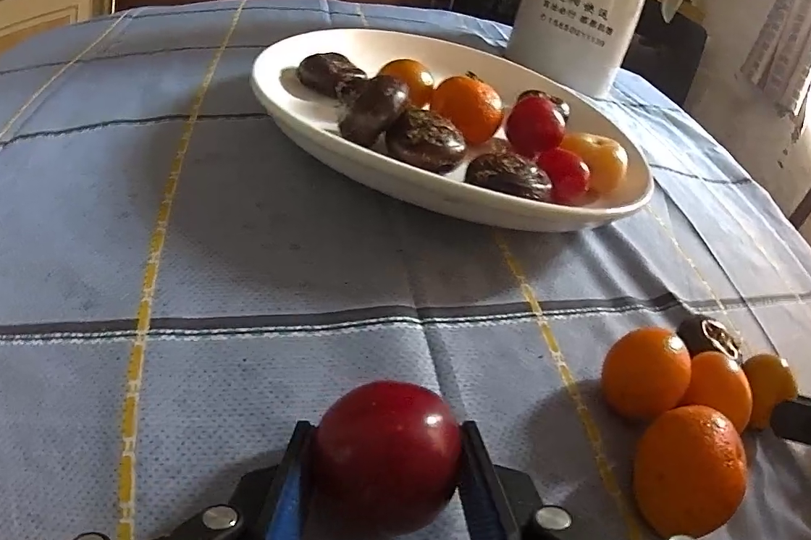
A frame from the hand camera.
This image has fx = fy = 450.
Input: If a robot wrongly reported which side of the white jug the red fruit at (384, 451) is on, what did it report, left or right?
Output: right
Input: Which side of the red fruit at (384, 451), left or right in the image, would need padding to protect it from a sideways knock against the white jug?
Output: right
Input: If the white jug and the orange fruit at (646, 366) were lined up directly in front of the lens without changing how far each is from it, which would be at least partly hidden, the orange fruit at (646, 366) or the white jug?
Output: the white jug
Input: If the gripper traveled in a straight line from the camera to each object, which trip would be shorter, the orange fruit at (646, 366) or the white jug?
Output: the orange fruit
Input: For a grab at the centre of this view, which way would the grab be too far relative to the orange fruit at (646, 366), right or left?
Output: left
